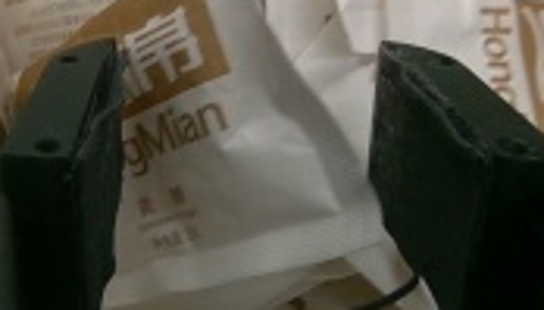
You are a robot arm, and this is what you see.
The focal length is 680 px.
What's the z-distance of the white-and-brown sachet at (207, 133) from the camera?
Answer: That's 9.9cm.
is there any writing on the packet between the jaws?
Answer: yes, there is
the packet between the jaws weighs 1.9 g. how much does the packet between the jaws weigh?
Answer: it weighs 1.9 g.
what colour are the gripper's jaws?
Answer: very dark, almost black
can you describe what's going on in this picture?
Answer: two dark gripper jaws are open on either side of a white packet with brown printing on it. more packets in similar colours are lying around and behind it. the picture is a bit dim and blurry.
